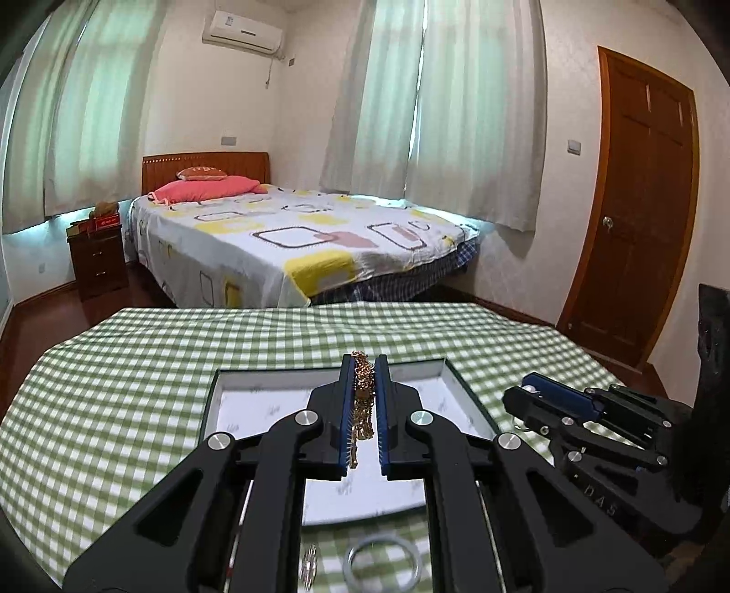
the bed at x=283, y=242 camera depth - 76 cm.
further back: the dark green tray at x=211, y=402 or pixel x=389, y=127 - Pixel x=389, y=127.
viewer distance to pixel x=519, y=282 - 163 cm.
pixel x=350, y=185 distance from lens - 204 cm.
pixel x=468, y=106 depth (from camera) - 137 cm.
point-to-point distance the dark green tray at x=211, y=402–the bed at x=283, y=242 - 55 cm.
pixel x=155, y=373 camera depth - 33 cm.
extra depth of pixel x=325, y=92 over pixel x=494, y=319 - 134 cm.
